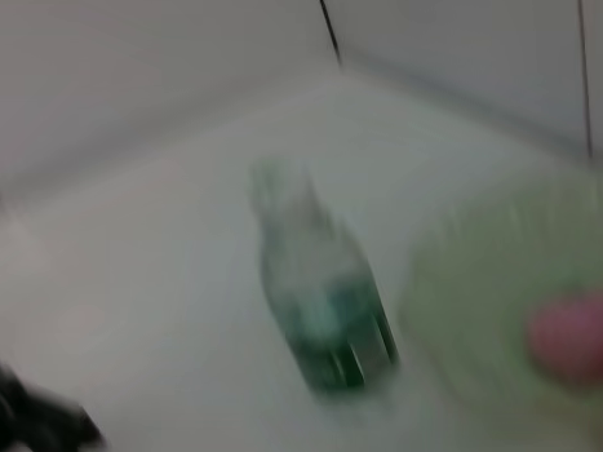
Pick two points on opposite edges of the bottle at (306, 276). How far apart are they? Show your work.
Physical span ≈ 5.6 cm
Edges: (265, 290), (364, 257)
Span in pixels = √((364 - 265)² + (290 - 257)²) = 104 px
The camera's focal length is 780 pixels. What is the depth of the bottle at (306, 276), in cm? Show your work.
Distance = focal length · physical span / span in pixels = 780 · 5.6 / 104 = 42.0 cm
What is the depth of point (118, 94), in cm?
82.4
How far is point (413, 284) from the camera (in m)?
0.534
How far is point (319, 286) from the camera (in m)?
0.409
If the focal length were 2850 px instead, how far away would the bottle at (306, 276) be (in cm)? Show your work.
Distance = focal length · physical span / span in pixels = 2850 · 5.6 / 104 = 153.5 cm
